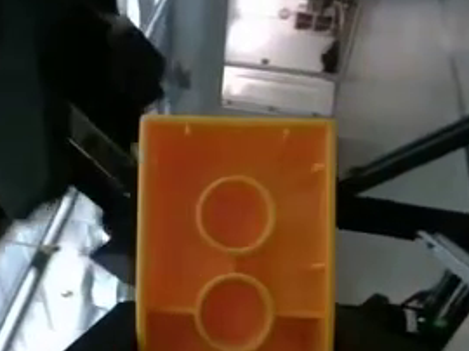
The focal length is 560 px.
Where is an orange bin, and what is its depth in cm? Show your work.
Pixel: (235, 219)
Edge pixels: (138, 319), (333, 321)
Size in the image = sqrt((333 - 138)^2 + (321 - 319)^2) = 195 px
Real size ≈ 3.1 cm
Depth = focal length * real size / size in the image = 560 * 3.1 / 195 = 8.9 cm
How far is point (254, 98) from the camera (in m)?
5.13
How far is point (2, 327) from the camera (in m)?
3.54
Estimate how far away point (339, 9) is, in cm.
494.8
